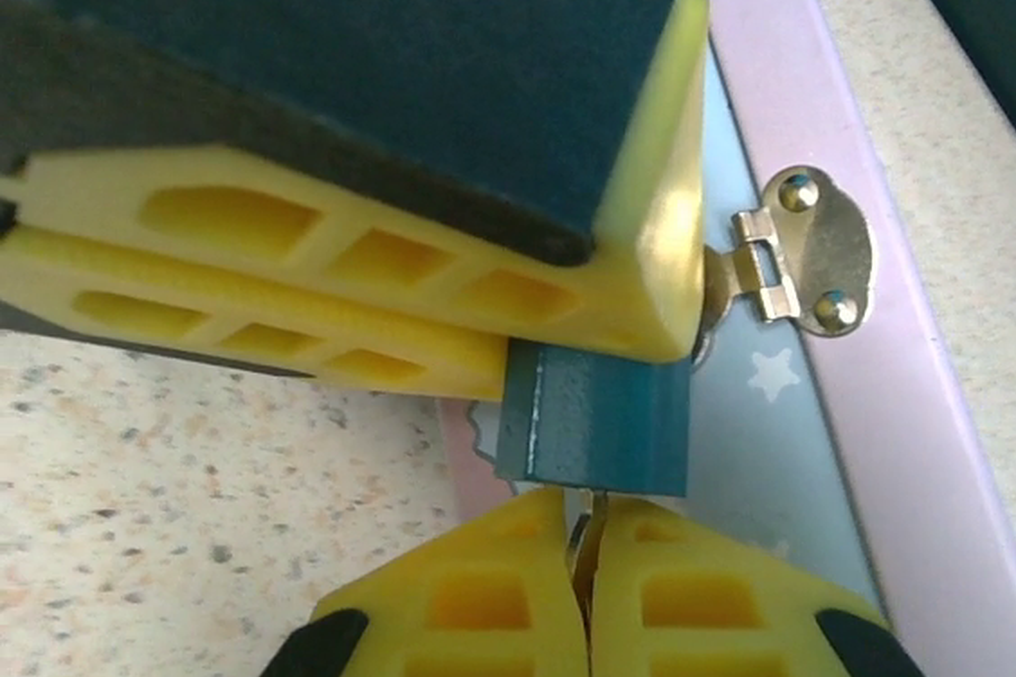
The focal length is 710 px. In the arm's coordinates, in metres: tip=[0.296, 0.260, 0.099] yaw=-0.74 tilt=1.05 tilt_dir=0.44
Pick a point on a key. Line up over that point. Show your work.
Key: at (582, 517)
Going straight down, the gripper lands at: (589, 533)
Error right in the image ≈ -0.006 m
Error up in the image ≈ 0.001 m
Image right, in the arm's axes = (cos(yaw), sin(yaw)) = (cos(-0.74), sin(-0.74)) = (0.738, -0.674)
Image up, in the arm's axes = (-sin(yaw), cos(yaw)) = (0.674, 0.738)
Move = error right × image right + error up × image up = -0.006 × (0.738, -0.674) + 0.001 × (0.674, 0.738) = (-0.004, 0.005) m
Target = tip + move = (0.296, 0.260) + (-0.004, 0.005) = (0.292, 0.265) m
Length of the move = √((-0.004)² + 0.005²) = 0.006 m
Lined up before moving (within 0.02 m)? 0.006 < 0.02, so yes
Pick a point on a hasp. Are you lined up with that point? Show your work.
Hasp: at (811, 251)
Going straight down, the gripper lands at: (589, 533)
Error right in the image ≈ 0.019 m
Error up in the image ≈ 0.035 m
Image right, in the arm's axes = (cos(yaw), sin(yaw)) = (cos(-0.74), sin(-0.74)) = (0.738, -0.674)
Image up, in the arm's axes = (-sin(yaw), cos(yaw)) = (0.674, 0.738)
Move = error right × image right + error up × image up = 0.019 × (0.738, -0.674) + 0.035 × (0.674, 0.738) = (0.038, 0.013) m
Target = tip + move = (0.296, 0.260) + (0.038, 0.013) = (0.334, 0.273) m
Length of the move = √(0.038² + 0.013²) = 0.040 m
Lined up (within 0.02 m)? 0.040 ≥ 0.02, so no
